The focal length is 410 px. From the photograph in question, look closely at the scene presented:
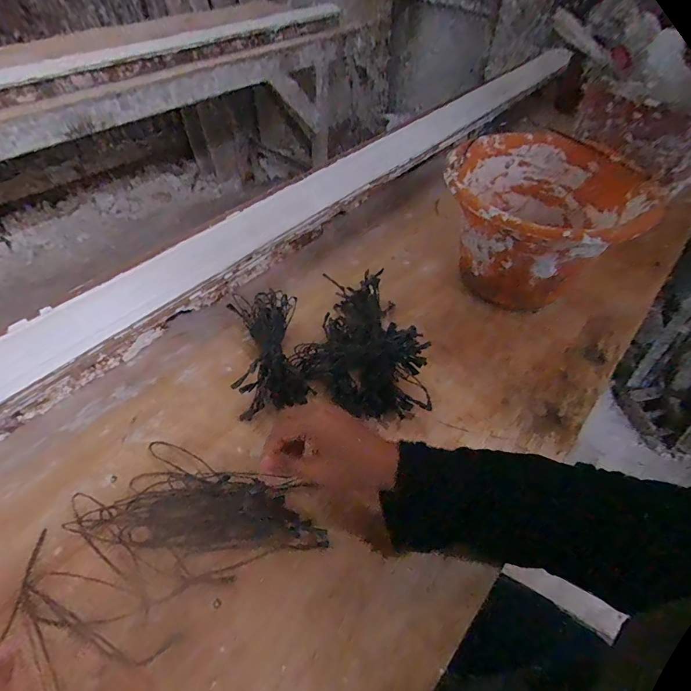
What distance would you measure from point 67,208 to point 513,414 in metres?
2.414

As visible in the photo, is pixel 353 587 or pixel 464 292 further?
pixel 464 292

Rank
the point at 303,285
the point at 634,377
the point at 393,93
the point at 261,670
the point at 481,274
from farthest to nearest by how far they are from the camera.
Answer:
1. the point at 393,93
2. the point at 634,377
3. the point at 303,285
4. the point at 481,274
5. the point at 261,670

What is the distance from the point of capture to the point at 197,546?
37.2cm

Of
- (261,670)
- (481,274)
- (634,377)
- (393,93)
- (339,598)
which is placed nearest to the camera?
(261,670)

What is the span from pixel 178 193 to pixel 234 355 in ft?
7.209

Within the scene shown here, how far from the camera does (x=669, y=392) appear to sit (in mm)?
1396

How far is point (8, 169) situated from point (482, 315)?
226.5 centimetres

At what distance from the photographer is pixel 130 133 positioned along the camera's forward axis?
6.902 feet

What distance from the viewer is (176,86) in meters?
1.243

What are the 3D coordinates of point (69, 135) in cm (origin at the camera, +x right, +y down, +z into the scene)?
(-74.6, -56.9, 109.6)

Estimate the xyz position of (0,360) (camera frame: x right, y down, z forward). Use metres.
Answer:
(-0.409, 0.018, 0.480)

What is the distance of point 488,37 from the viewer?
148.5cm

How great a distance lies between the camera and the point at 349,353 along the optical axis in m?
0.485

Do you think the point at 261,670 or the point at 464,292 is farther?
the point at 464,292

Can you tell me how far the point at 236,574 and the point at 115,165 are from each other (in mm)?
2426

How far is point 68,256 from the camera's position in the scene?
184.5 cm

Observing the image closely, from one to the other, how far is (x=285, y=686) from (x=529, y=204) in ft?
2.161

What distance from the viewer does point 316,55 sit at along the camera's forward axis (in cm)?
159.1

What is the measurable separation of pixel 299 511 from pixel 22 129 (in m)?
1.222

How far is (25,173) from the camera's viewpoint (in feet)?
6.229

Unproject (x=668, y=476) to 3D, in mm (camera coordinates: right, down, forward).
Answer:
(1030, 418, 1296)

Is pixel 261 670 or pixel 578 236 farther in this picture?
pixel 578 236
